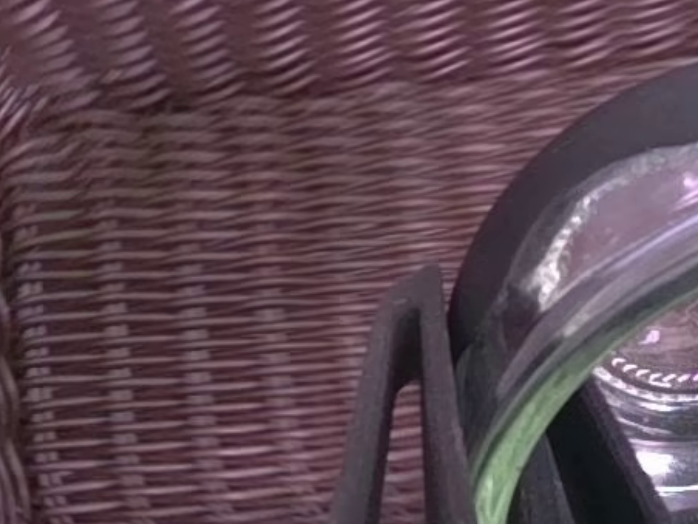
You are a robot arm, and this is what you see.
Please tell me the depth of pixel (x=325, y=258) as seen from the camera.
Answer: Pixel (x=325, y=258) sits about 0.276m away.
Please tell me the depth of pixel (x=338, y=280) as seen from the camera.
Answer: Pixel (x=338, y=280) sits about 0.274m away.
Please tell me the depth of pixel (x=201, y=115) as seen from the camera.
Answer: Pixel (x=201, y=115) sits about 0.283m away.
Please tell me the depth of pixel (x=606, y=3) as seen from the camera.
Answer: Pixel (x=606, y=3) sits about 0.267m away.
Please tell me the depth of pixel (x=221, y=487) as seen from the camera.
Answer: Pixel (x=221, y=487) sits about 0.261m away.
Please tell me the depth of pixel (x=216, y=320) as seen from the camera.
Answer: Pixel (x=216, y=320) sits about 0.270m away.
